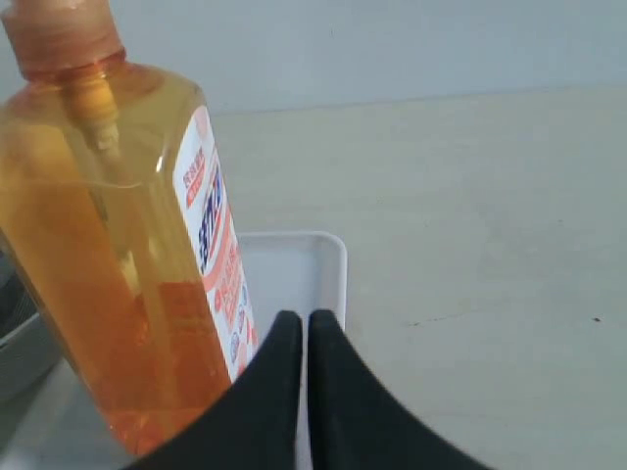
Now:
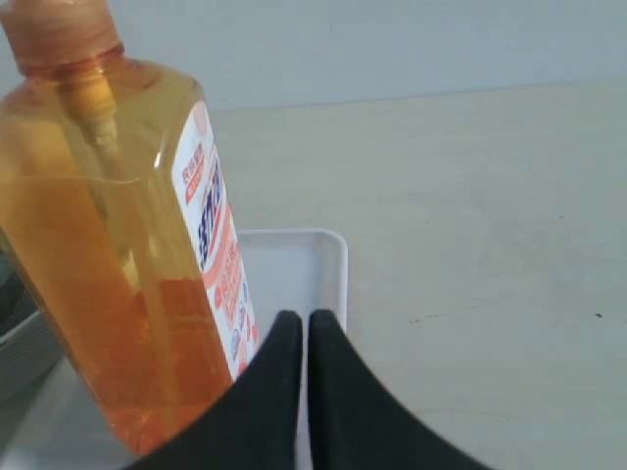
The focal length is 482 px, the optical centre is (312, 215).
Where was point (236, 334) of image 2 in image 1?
[235, 337]
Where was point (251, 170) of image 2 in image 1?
[251, 172]
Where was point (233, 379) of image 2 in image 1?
[232, 381]
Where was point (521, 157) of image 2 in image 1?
[521, 161]
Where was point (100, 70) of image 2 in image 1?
[102, 74]
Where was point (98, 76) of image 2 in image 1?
[100, 81]
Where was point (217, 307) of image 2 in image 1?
[216, 310]
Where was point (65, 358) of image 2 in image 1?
[64, 360]
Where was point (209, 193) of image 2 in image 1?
[209, 197]
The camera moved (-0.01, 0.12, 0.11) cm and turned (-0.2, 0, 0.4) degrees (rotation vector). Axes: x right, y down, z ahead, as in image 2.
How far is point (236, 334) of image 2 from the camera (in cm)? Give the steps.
In image 1: (235, 337)
Lens distortion: small
Without the rotation = (235, 337) rotated by (0.2, 0, -0.4) degrees = (236, 336)
Disparity in y = 336 - 334 = 2 px, too small to triangulate
Estimated depth ≈ 25.4 cm
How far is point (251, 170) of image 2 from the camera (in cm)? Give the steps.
In image 1: (251, 172)
Lens distortion: small
Without the rotation = (251, 172) rotated by (0.2, 0, -0.4) degrees = (251, 171)
Disparity in y = 171 - 170 = 1 px, too small to triangulate
Estimated depth ≈ 52.6 cm
